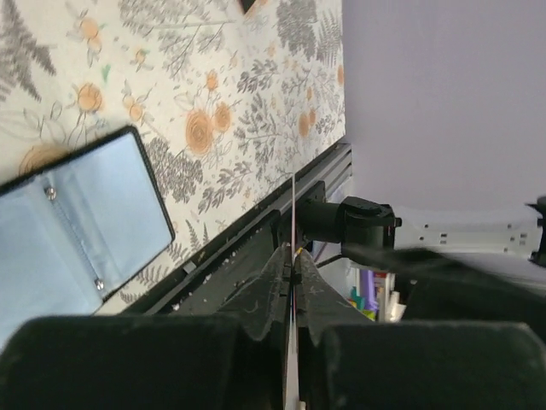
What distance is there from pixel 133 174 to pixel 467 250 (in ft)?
1.358

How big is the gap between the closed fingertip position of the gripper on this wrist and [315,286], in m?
0.051

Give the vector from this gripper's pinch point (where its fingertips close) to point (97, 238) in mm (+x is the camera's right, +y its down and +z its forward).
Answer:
(-126, 2, 106)

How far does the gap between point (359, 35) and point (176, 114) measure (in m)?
0.536

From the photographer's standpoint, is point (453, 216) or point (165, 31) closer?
point (165, 31)

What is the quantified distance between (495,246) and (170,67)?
0.423m

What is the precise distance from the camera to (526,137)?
657mm

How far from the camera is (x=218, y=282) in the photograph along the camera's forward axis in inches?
15.79

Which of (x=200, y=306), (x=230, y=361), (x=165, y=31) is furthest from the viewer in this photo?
(x=200, y=306)

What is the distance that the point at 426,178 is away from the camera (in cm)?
77.5

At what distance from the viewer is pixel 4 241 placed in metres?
0.204

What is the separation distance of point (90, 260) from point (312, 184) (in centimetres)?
42.8

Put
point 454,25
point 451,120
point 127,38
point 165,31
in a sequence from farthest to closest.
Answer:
point 451,120
point 454,25
point 165,31
point 127,38

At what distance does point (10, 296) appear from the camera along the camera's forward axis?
0.208 meters

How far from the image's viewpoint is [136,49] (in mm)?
279

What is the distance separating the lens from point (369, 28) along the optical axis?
705 mm

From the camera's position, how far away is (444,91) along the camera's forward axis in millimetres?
691

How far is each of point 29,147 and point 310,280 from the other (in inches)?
7.72

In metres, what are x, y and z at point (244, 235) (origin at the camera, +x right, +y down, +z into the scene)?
(-0.034, 0.037, 0.447)

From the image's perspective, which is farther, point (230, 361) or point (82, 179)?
point (82, 179)

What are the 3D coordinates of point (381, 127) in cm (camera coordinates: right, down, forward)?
(23.4, -16.5, 77.2)

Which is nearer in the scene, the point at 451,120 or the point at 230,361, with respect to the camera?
the point at 230,361

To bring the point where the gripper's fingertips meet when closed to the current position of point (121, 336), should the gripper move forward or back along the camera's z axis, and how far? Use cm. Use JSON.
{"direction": "back", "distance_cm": 11.5}

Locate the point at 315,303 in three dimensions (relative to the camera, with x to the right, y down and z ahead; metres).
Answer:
(0.010, 0.023, 0.085)

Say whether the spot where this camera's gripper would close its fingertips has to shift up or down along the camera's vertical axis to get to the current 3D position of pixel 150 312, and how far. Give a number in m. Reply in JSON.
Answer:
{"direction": "down", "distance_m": 0.070}

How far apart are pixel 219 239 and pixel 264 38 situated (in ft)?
0.813

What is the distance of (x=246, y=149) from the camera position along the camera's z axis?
1.412ft
